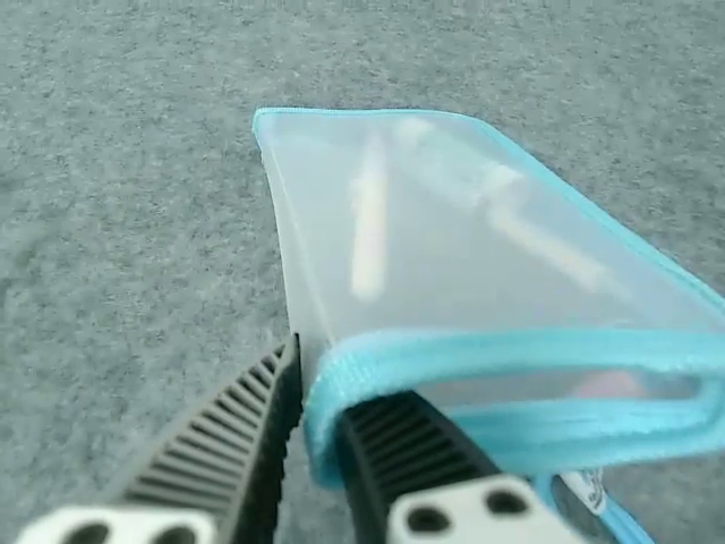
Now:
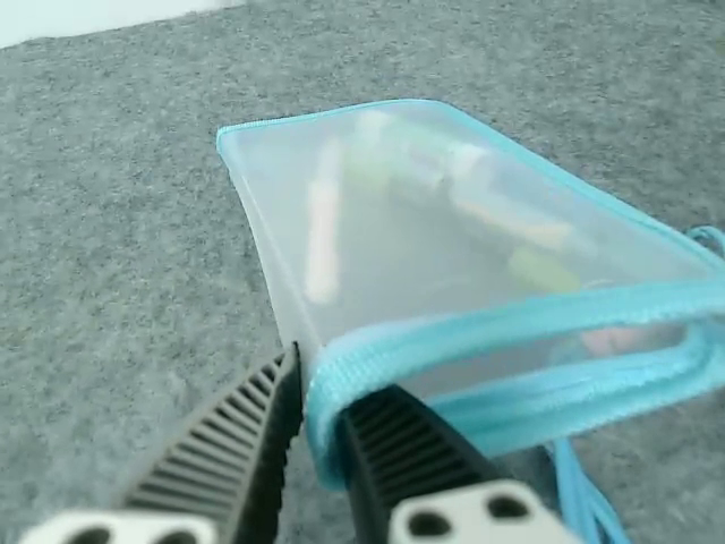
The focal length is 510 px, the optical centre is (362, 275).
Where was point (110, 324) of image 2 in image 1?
[218, 268]
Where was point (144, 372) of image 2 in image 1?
[243, 321]
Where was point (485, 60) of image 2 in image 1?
[624, 102]
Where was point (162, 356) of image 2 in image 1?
[262, 311]
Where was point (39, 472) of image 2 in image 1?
[129, 389]
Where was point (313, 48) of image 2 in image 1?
[454, 47]
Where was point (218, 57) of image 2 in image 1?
[359, 34]
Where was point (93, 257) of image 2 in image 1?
[212, 200]
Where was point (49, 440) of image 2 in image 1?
[144, 362]
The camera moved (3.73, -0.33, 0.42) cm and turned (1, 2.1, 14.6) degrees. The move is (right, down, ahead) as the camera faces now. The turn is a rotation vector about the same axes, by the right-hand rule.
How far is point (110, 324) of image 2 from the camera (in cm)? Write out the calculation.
Same point in image 1: (218, 268)
Lens distortion: small
Without the rotation = (218, 268) rotated by (-1, -2.1, -14.6) degrees = (202, 316)
Shift in x = 202 - 110 = 92 px
Pixels from centre = 202 - 362 = -160 px
Depth = (focal length * move right - pixels from centre * move ahead) / shift = (510 * 3.73 - (-160) * 0.42) / 92 = (1902.3 - (-67.2)) / 92 = 1969.5 / 92 = 21.4 cm
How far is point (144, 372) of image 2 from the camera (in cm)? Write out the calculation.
Same point in image 1: (243, 321)
Lens distortion: small
Without the rotation = (243, 321) rotated by (-1, -2.1, -14.6) degrees = (240, 362)
Shift in x = 240 - 144 = 96 px
Pixels from centre = 240 - 362 = -122 px
Depth = (focal length * move right - pixels from centre * move ahead) / shift = (510 * 3.73 - (-122) * 0.42) / 96 = (1902.3 - (-51.24)) / 96 = 1953.54 / 96 = 20.3 cm
